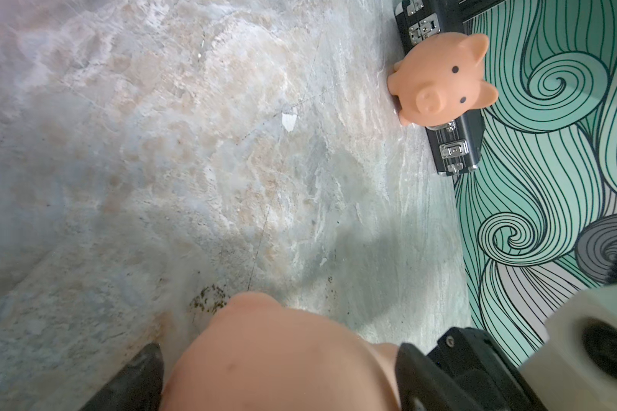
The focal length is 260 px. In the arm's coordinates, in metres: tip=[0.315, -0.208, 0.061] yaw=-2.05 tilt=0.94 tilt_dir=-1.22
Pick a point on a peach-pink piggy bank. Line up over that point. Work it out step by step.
Peach-pink piggy bank: at (438, 84)
Spot straight below the gripper: (203, 323)
Offset right in the picture ≈ 0.277 m
Offset up in the picture ≈ 0.228 m
Picture right, in the arm's axes = (cos(yaw), sin(yaw)) = (cos(-2.05), sin(-2.05)) = (-0.461, -0.887)
Picture up, in the arm's axes = (-sin(yaw), cos(yaw)) = (0.887, -0.461)
Move = offset right · picture right + offset up · picture up = 0.277 · (-0.461, -0.887) + 0.228 · (0.887, -0.461) = (0.075, -0.351) m
Target = tip + move = (0.315, -0.208) + (0.075, -0.351) = (0.390, -0.559) m
Length of the move = √(0.075² + (-0.351)²) = 0.359 m
Lined up before moving (within 0.02 m)? 0.359 ≥ 0.02, so no
